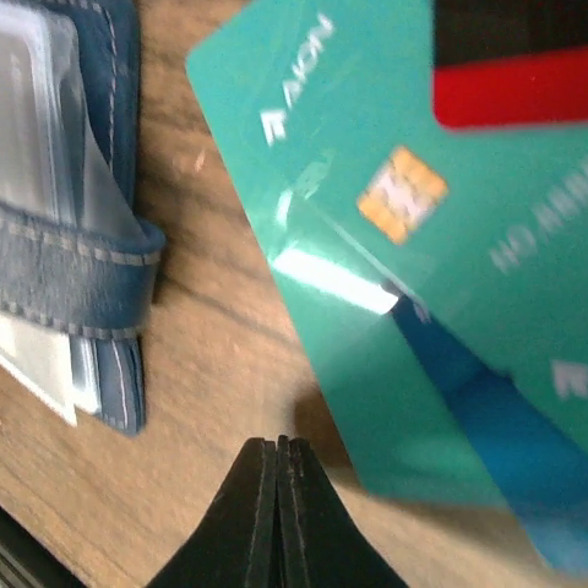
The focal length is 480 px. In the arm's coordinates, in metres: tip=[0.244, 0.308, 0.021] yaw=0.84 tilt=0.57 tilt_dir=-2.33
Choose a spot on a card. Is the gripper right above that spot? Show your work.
Card: pixel (517, 61)
Spot straight below the gripper: (291, 449)
Offset right in the image ≈ 0.030 m
Offset up in the image ≈ 0.073 m
Image right, in the arm's axes = (cos(yaw), sin(yaw)) = (cos(0.84), sin(0.84)) = (0.667, 0.745)
Image up, in the arm's axes = (-sin(yaw), cos(yaw)) = (-0.745, 0.667)
Move = offset right · image right + offset up · image up = 0.030 · (0.667, 0.745) + 0.073 · (-0.745, 0.667) = (-0.034, 0.071) m
Goal = tip + move = (0.244, 0.308) + (-0.034, 0.071) = (0.210, 0.379) m
Length of the move = √((-0.034)² + 0.071²) = 0.079 m
Lined up (within 0.02 m)? 0.079 ≥ 0.02, so no
